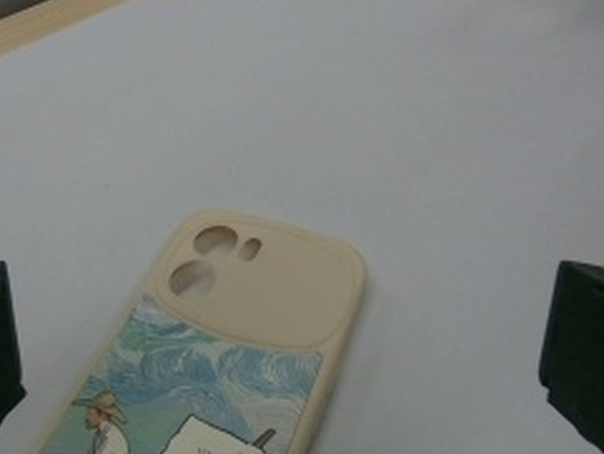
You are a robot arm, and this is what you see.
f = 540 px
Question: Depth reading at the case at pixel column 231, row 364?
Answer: 19.4 centimeters

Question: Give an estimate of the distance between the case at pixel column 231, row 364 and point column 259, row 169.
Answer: 10.8 centimeters

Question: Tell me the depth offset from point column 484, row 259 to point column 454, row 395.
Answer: -4.2 centimeters

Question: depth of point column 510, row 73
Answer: 33.1 centimeters

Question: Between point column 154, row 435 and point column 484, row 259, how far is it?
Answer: 14.9 centimeters

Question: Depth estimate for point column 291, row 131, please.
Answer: 29.0 centimeters

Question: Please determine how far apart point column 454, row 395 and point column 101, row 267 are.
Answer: 14.7 centimeters

